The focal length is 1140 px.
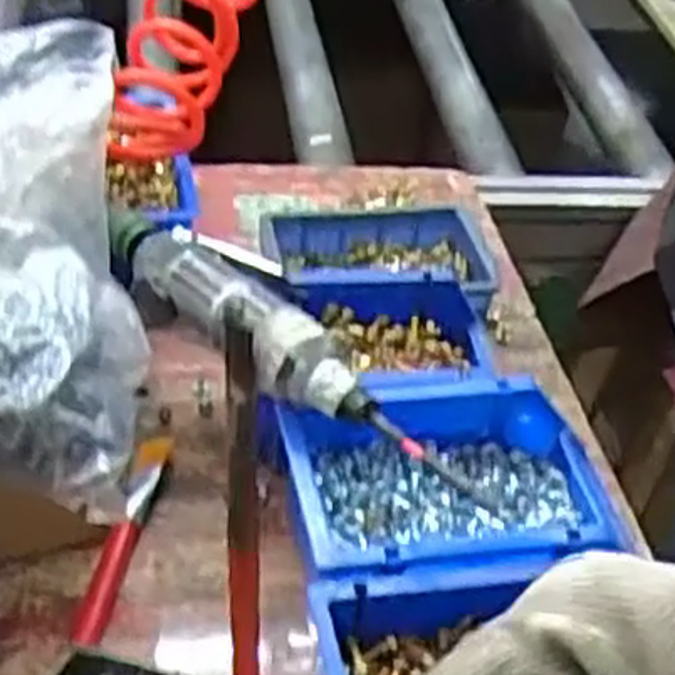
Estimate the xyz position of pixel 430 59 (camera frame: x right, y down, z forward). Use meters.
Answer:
(0.098, -0.293, 1.210)

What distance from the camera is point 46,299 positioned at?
54.7 centimetres

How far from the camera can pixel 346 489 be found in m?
0.588

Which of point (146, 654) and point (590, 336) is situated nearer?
point (146, 654)

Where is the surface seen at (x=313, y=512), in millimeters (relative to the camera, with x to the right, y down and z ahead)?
(-11, 82, 531)

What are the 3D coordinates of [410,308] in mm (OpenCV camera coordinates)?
(44, -18, 689)

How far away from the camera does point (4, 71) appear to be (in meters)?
0.651

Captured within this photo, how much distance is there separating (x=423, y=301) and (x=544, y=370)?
0.105 metres

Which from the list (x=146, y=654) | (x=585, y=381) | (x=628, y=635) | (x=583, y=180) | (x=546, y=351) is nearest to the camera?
(x=628, y=635)

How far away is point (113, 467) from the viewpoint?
19.72 inches

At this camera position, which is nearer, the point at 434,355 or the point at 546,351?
the point at 434,355

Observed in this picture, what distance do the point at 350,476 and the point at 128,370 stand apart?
128 millimetres

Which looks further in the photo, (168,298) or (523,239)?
(523,239)

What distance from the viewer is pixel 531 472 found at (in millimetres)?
618

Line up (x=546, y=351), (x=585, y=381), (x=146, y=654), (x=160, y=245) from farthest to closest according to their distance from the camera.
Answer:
1. (x=585, y=381)
2. (x=546, y=351)
3. (x=160, y=245)
4. (x=146, y=654)

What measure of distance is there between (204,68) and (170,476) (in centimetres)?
28.7

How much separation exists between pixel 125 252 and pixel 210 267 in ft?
0.214

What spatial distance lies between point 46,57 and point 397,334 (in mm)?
265

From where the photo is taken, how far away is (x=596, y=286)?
957 mm

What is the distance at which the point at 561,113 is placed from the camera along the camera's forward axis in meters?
2.271

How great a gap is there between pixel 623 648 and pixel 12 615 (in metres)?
0.423

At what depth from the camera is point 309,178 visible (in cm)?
87.4

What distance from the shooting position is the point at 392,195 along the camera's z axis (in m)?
0.869
